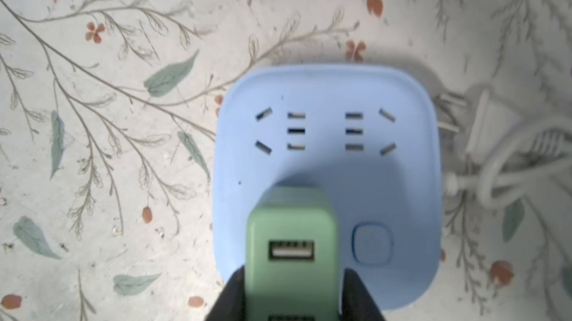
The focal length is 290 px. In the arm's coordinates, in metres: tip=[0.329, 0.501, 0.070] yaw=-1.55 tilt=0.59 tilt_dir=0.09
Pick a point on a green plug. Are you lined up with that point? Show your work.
Green plug: pixel (290, 221)
Going straight down, the gripper lands at: (292, 285)
Gap right in the image: about 0.000 m
Gap up in the image: about 0.022 m
Image right, in the arm's axes = (cos(yaw), sin(yaw)) = (cos(-1.55), sin(-1.55)) = (0.021, -1.000)
Image up, in the arm's axes = (-sin(yaw), cos(yaw)) = (1.000, 0.021)
Move = gap right * image right + gap up * image up = 0.000 * (0.021, -1.000) + 0.022 * (1.000, 0.021) = (0.022, 0.000) m
Target = tip + move = (0.329, 0.501) + (0.022, 0.000) = (0.351, 0.501) m
Distance to move = sqrt(0.022^2 + 0.000^2) = 0.022 m
Lined up (within 0.02 m)? 0.022 >= 0.02, so no
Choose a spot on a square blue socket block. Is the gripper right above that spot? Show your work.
Square blue socket block: pixel (327, 162)
Going straight down, the gripper lands at: (292, 285)
Gap right in the image: about 0.014 m
Gap up in the image: about 0.036 m
Image right, in the arm's axes = (cos(yaw), sin(yaw)) = (cos(-1.55), sin(-1.55)) = (0.021, -1.000)
Image up, in the arm's axes = (-sin(yaw), cos(yaw)) = (1.000, 0.021)
Move = gap right * image right + gap up * image up = 0.014 * (0.021, -1.000) + 0.036 * (1.000, 0.021) = (0.036, -0.013) m
Target = tip + move = (0.329, 0.501) + (0.036, -0.013) = (0.365, 0.488) m
Distance to move = sqrt(0.036^2 + (-0.013)^2) = 0.038 m
Lined up (within 0.02 m)? 0.038 >= 0.02, so no
